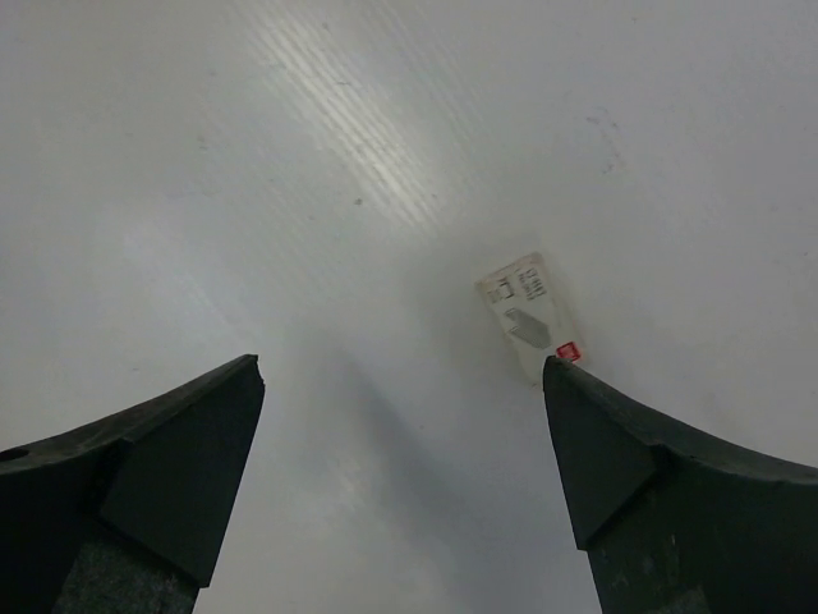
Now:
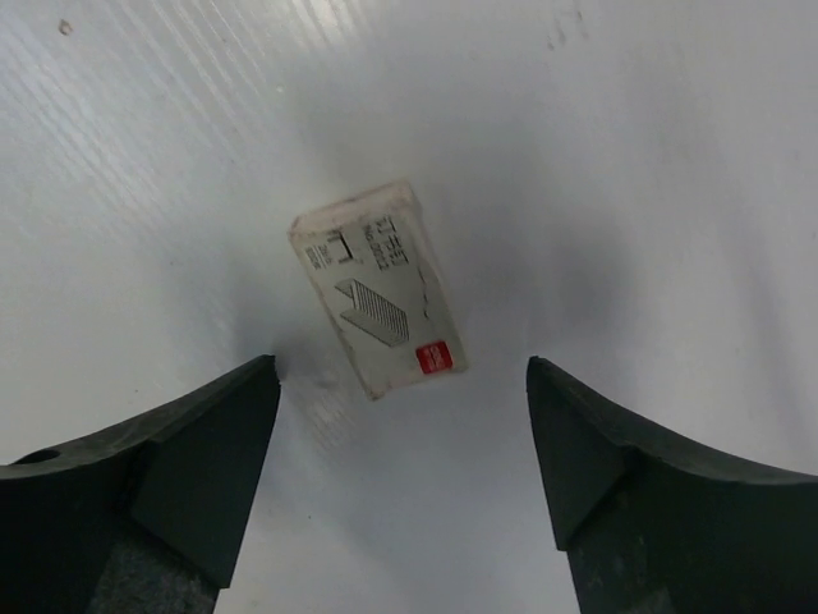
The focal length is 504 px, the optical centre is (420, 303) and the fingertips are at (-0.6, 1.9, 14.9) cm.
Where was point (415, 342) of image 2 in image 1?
[555, 344]
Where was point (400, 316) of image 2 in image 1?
[545, 328]
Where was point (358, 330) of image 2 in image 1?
[520, 340]
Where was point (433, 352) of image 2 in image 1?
[567, 349]
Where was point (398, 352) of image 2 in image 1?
[545, 352]
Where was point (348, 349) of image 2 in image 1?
[515, 354]
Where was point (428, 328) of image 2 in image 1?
[563, 333]
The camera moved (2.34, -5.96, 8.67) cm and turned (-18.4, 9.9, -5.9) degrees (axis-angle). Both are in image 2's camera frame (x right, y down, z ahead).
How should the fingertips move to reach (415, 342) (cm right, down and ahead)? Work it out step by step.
Same point in image 1: (555, 344)
Lens distortion: small
With the camera's turn undone = (555, 344) rotated by (18.4, -9.9, 5.9) degrees = (470, 190)
Parallax in y = 190 - 342 = -152 px
Pixels from centre = 190 - 303 = -113 px
Depth = (focal length · move down - pixels from centre · move ahead) / parallax = (504 · (-5.96) - (-113) · 8.67) / (-152) = (-3003.84 - (-979.71)) / (-152) = -2024.13 / (-152) = 13.3 cm
Right of the camera = (x - centre x) · depth / focal length = (415 - 420) · 13.3 / 504 = -0.1 cm
Down from the camera = (y - centre y) · depth / focal length = (342 - 303) · 13.3 / 504 = 1.0 cm
From the fingertips = (right, down, depth) - fingertips = (-0.1, 1.0, 13.3) - (-0.6, 1.9, 14.9) = (0.5, -0.9, -1.6) cm
Would closing now pinch that exact spot? maybe
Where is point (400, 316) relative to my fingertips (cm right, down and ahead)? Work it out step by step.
Same point in image 1: (545, 328)
Lens distortion: small
With the camera's turn undone = (545, 328) rotated by (18.4, -9.9, 5.9) degrees = (463, 173)
Parallax in y = 173 - 316 = -143 px
Pixels from centre = 173 - 303 = -130 px
Depth = (focal length · move down - pixels from centre · move ahead) / parallax = (504 · (-5.96) - (-130) · 8.67) / (-143) = (-3003.84 - (-1127.1)) / (-143) = -1876.74 / (-143) = 13.1 cm
Right of the camera = (x - centre x) · depth / focal length = (400 - 420) · 13.1 / 504 = -0.5 cm
Down from the camera = (y - centre y) · depth / focal length = (316 - 303) · 13.1 / 504 = 0.3 cm
From the fingertips = (right, down, depth) - fingertips = (-0.5, 0.3, 13.1) - (-0.6, 1.9, 14.9) = (0.1, -1.6, -1.8) cm
Would closing now pinch that exact spot? no
